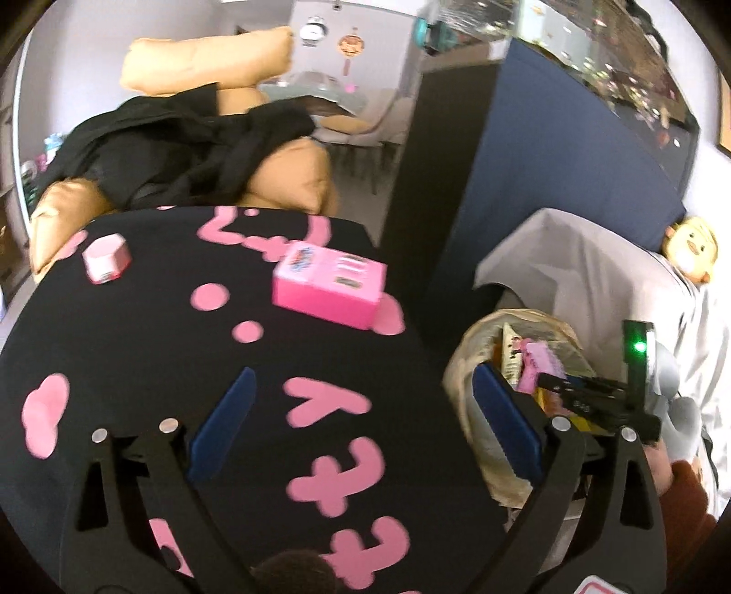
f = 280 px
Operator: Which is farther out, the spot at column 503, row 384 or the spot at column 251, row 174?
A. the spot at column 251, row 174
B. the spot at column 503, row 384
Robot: A.
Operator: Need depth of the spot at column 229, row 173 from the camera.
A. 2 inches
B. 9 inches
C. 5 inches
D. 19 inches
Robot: D.
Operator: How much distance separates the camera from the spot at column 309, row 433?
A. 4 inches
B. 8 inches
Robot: B.
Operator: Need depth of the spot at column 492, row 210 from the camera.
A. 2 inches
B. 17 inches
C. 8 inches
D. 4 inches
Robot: B.
